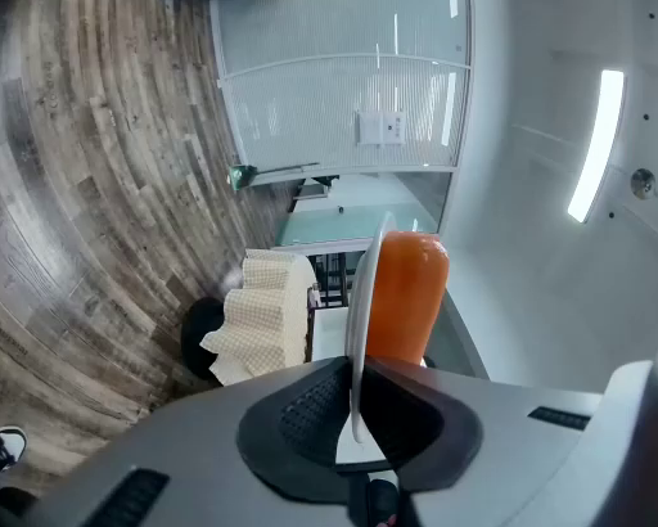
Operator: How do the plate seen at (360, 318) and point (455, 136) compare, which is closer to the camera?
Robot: plate seen at (360, 318)
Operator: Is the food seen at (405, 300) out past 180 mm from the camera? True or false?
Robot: false
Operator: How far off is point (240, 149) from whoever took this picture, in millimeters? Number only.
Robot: 1592
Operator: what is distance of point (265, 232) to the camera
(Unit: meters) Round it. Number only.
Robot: 2.27
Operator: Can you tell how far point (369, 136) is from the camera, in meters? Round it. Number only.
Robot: 1.51
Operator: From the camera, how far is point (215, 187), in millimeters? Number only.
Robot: 1313
